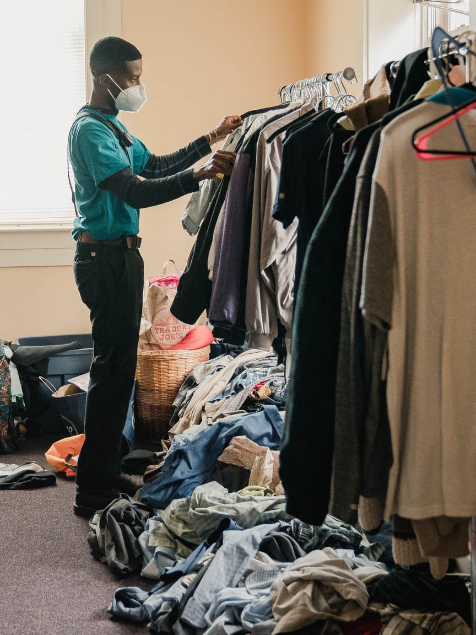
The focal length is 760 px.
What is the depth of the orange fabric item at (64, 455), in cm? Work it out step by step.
Endpoints: (73, 435), (72, 477)
True span ≈ 18.1 cm
Span in the image = sqrt((73 - 72)^2 + (477 - 435)^2) = 42 px
Distance from the camera = focal length * true span / span in the image = 760 * 18.1 / 42 = 327.5 cm
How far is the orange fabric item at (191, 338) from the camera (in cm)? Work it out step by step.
Endpoints: (173, 350), (204, 324)
True span ≈ 19.0 cm
Span in the image = sqrt((204 - 173)^2 + (350 - 324)^2) = 40 px
Distance from the camera = focal length * true span / span in the image = 760 * 19.0 / 40 = 361.0 cm
